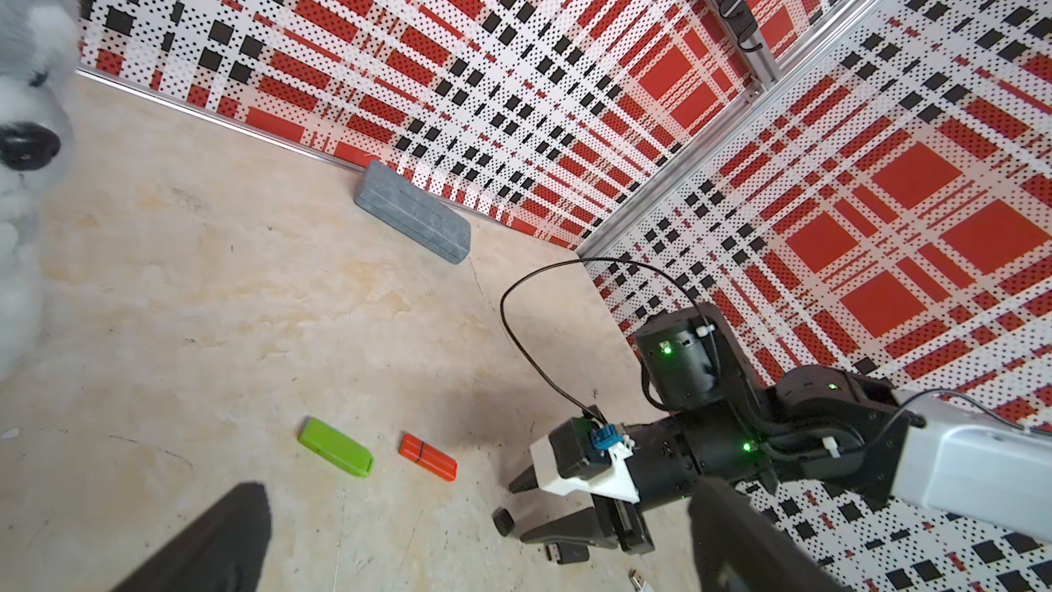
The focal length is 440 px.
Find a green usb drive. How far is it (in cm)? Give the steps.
Position in the image: (323, 440)
Endpoints: (304, 428), (371, 469)
Apparent size = √((371 − 304)² + (469 − 428)²) = 79 px
True size ≈ 5.8 cm
Depth = focal length × true size ÷ apparent size = 440 × 5.8 ÷ 79 = 32.3 cm
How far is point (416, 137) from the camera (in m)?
0.65
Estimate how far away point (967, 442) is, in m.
0.27
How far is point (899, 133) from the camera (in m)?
0.66
